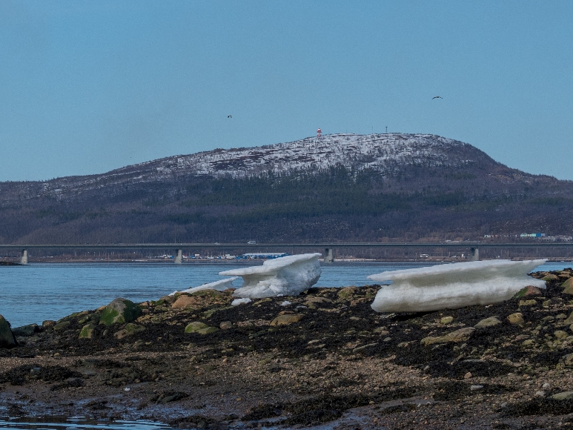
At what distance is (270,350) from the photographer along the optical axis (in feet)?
92.5

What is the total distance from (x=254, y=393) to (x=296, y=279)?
1553 centimetres

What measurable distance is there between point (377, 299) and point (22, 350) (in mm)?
9684

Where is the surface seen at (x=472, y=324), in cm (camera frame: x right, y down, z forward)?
(409, 240, 2707)

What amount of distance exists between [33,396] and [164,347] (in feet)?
19.8

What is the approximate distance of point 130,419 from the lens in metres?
22.8

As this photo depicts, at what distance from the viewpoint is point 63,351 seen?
103 feet

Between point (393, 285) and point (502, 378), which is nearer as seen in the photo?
point (502, 378)

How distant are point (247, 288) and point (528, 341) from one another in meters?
15.9

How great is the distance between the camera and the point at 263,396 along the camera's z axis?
23.7 meters

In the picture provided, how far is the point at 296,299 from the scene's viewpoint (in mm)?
36441

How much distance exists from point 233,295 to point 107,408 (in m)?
16.8

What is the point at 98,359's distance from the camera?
95.6 feet

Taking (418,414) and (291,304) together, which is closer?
(418,414)

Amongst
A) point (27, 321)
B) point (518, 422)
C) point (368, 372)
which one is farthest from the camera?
point (27, 321)

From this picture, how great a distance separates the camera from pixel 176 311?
3818 cm

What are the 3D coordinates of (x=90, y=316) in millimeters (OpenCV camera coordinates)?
(-6368, 3293, 38714)

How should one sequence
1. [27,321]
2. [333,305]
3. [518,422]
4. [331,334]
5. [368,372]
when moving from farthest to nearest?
[27,321] > [333,305] > [331,334] > [368,372] > [518,422]

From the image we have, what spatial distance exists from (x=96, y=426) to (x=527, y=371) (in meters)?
7.91

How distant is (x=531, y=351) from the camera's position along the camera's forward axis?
78.1 feet

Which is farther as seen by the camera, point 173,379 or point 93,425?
point 173,379

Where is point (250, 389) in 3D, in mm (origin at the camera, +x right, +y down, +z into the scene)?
(-725, 3508, 24342)

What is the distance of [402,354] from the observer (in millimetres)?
25230
